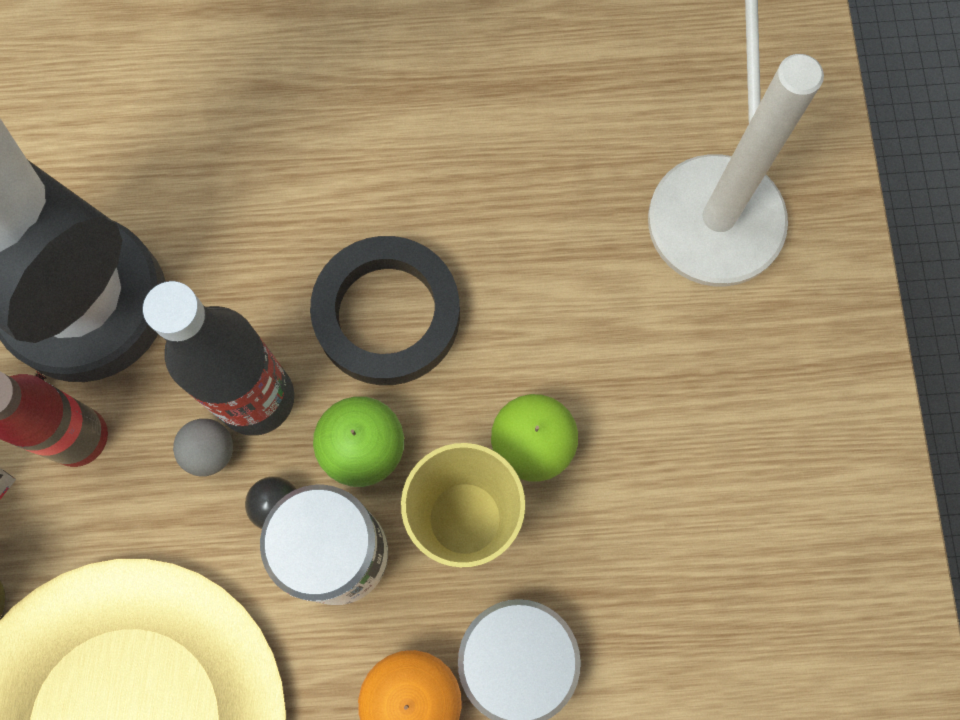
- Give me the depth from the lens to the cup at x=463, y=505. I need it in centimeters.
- 78.6cm
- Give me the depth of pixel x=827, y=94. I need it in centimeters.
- 87.6cm
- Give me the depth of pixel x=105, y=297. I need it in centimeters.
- 77.0cm
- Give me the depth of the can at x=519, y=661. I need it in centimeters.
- 72.9cm
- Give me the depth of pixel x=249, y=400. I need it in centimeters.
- 70.9cm
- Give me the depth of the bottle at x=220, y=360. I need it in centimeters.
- 64.6cm
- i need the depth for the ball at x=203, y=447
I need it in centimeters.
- 75.9cm
